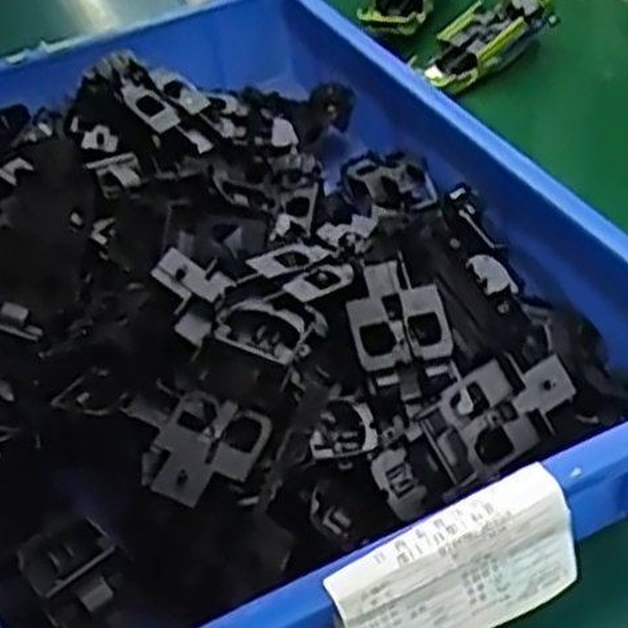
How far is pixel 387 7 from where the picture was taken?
894 mm

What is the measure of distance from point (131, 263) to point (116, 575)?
0.184 metres

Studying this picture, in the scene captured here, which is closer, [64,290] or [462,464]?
[462,464]

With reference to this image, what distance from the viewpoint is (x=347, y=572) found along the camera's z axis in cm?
35.2

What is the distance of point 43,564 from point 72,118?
33.3 cm

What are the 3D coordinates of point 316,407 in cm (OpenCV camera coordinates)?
(0.1, 3.8, 38.9)

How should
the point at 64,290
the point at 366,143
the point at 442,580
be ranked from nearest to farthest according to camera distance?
the point at 442,580, the point at 64,290, the point at 366,143

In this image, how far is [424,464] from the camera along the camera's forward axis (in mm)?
408

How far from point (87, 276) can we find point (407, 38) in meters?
0.458

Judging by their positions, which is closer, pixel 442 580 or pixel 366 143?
pixel 442 580

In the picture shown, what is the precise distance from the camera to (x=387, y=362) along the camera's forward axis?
0.440 meters

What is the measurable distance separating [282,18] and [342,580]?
579mm

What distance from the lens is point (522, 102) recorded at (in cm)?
106.9

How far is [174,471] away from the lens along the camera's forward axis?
1.331ft

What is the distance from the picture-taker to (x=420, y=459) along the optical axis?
0.408m

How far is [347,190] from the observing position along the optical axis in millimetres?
629

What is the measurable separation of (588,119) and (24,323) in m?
0.785

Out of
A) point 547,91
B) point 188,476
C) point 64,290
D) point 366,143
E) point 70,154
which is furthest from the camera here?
point 547,91

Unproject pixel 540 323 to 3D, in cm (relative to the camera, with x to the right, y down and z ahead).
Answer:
(11.7, 0.5, 49.2)

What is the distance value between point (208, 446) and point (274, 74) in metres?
0.486

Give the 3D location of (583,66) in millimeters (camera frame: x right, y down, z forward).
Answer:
(293, -268, 1054)

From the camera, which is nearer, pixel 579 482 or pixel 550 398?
pixel 579 482

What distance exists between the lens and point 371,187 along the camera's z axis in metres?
0.624
